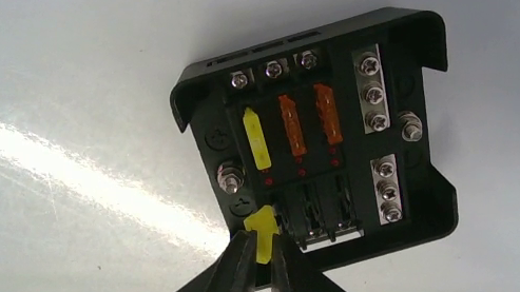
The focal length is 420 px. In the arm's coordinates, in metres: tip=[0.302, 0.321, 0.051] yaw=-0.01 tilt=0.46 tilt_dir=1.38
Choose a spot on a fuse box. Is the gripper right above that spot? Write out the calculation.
Fuse box: pixel (306, 121)
Spot straight below the gripper: (254, 234)
Gap right in the image ≈ 0.019 m
Gap up in the image ≈ 0.041 m
Image right, in the arm's axes = (cos(yaw), sin(yaw)) = (cos(-0.01), sin(-0.01)) = (1.000, -0.010)
Image up, in the arm's axes = (-sin(yaw), cos(yaw)) = (0.010, 1.000)
Move = gap right * image right + gap up * image up = 0.019 * (1.000, -0.010) + 0.041 * (0.010, 1.000) = (0.019, 0.041) m
New position = tip + move = (0.302, 0.321) + (0.019, 0.041) = (0.321, 0.362) m
Length of the move = sqrt(0.019^2 + 0.041^2) = 0.045 m
Lined up (within 0.02 m)? 0.045 >= 0.02, so no
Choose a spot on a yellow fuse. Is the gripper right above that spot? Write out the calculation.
Yellow fuse: pixel (250, 119)
Spot straight below the gripper: (254, 234)
Gap right in the image ≈ 0.000 m
Gap up in the image ≈ 0.044 m
Image right, in the arm's axes = (cos(yaw), sin(yaw)) = (cos(-0.01), sin(-0.01)) = (1.000, -0.010)
Image up, in the arm's axes = (-sin(yaw), cos(yaw)) = (0.010, 1.000)
Move = gap right * image right + gap up * image up = 0.000 * (1.000, -0.010) + 0.044 * (0.010, 1.000) = (0.000, 0.044) m
New position = tip + move = (0.302, 0.321) + (0.000, 0.044) = (0.302, 0.365) m
Length of the move = sqrt(0.000^2 + 0.044^2) = 0.044 m
Lined up (within 0.02 m)? 0.044 >= 0.02, so no
